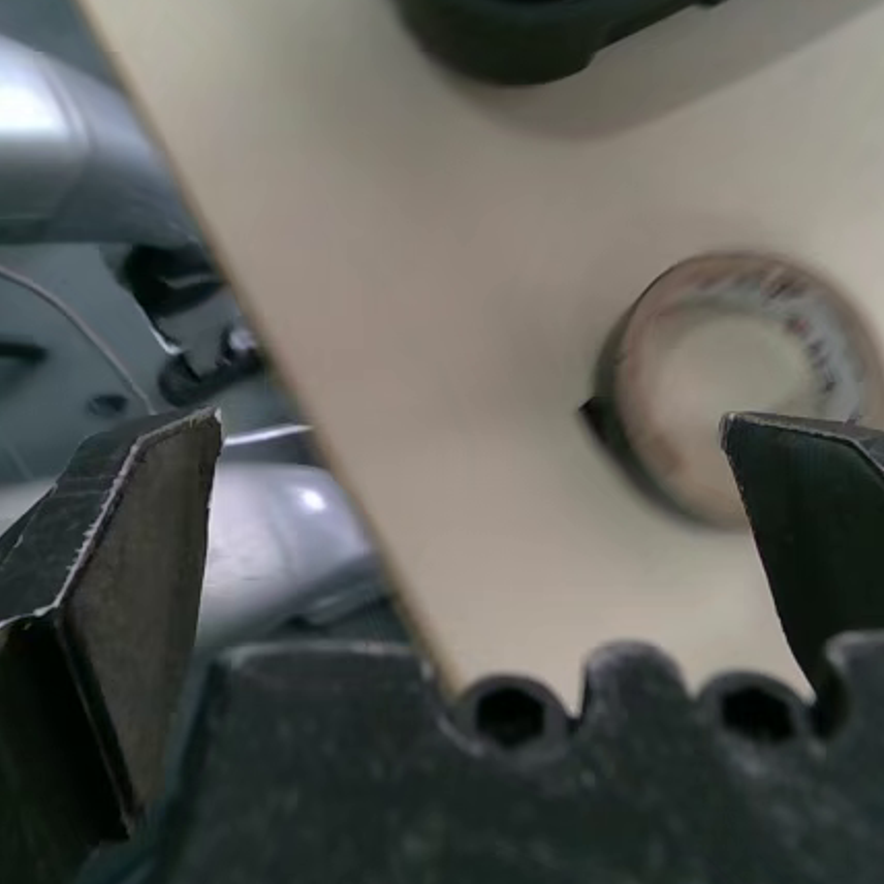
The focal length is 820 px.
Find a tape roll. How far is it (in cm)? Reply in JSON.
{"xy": [740, 385], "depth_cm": 15.4}
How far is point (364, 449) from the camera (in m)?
0.17
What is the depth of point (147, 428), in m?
0.09
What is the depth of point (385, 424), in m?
0.17
